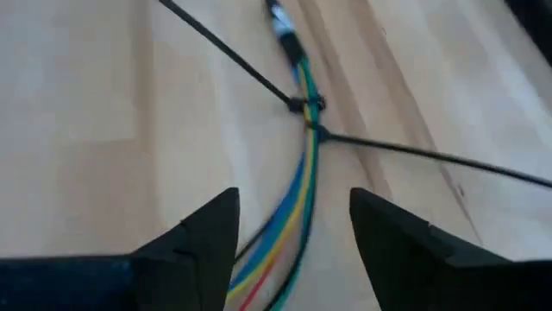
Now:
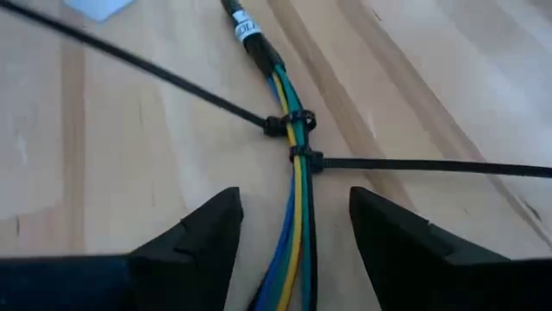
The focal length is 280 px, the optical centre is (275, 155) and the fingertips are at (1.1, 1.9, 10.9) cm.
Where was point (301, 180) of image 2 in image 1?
[311, 154]
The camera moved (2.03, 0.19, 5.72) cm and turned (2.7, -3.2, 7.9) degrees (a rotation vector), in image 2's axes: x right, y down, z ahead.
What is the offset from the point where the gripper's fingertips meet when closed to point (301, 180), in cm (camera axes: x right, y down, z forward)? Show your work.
Match in image 1: (311, 154)
Lens distortion: small
Corrected for the turn = (311, 154) rotated by (-2.7, 3.2, -7.9) degrees = (327, 161)
Parallax in x = 327 - 301 = 26 px
Pixels from centre = 327 - 275 = 52 px
Depth = (focal length × move right - pixels from centre × move ahead) / parallax = (280 × 2.03 - 52 × 5.72) / 26 = (568.4 - 297.44) / 26 = 270.96 / 26 = 10.4 cm
Right of the camera = (x - centre x) × depth / focal length = (301 - 275) × 10.4 / 280 = 1.0 cm
Down from the camera = (y - centre y) × depth / focal length = (180 - 155) × 10.4 / 280 = 0.9 cm
Offset = (right, down, depth) - fingertips = (1.0, 0.9, 10.4) - (1.1, 1.9, 10.9) = (-0.1, -1.0, -0.5) cm
Between the fingers? maybe
